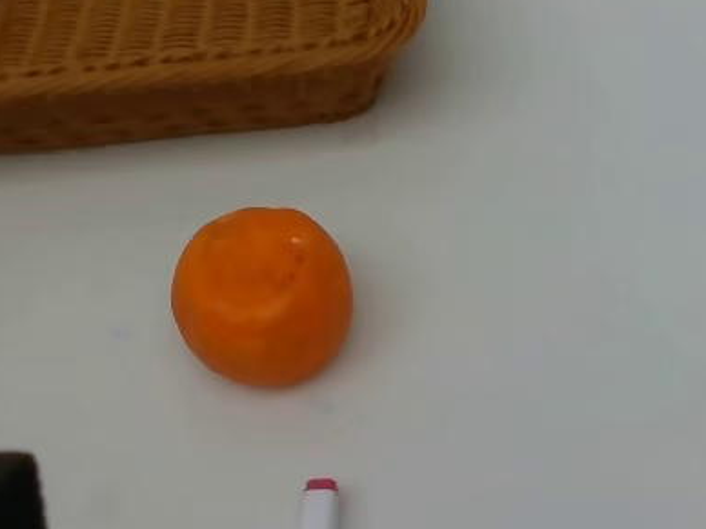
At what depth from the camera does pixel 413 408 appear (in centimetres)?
44.3

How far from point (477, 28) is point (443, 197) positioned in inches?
5.01

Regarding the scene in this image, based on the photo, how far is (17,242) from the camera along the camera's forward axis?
0.54m

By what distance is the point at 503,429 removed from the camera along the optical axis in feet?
1.41

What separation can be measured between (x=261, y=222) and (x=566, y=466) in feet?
0.51

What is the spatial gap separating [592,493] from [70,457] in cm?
20.8

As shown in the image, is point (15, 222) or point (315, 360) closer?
point (315, 360)

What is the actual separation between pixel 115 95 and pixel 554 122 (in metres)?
0.21

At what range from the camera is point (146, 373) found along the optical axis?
47.7cm

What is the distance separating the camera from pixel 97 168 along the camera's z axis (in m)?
0.57

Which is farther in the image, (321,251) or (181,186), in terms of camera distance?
(181,186)

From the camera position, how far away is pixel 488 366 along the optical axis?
1.477 ft

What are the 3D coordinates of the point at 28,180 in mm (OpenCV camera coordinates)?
(-163, -43, 567)

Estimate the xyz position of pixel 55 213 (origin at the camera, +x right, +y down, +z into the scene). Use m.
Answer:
(-0.145, -0.025, 0.549)

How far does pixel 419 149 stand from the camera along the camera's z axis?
53.8 cm

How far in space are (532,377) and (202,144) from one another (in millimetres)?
220

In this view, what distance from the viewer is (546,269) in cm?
47.8

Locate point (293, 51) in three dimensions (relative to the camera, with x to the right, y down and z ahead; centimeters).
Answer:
(-2.6, -9.4, 48.1)

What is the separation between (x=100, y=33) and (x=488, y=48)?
0.737 ft

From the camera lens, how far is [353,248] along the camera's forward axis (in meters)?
0.50

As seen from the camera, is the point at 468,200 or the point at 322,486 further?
the point at 468,200
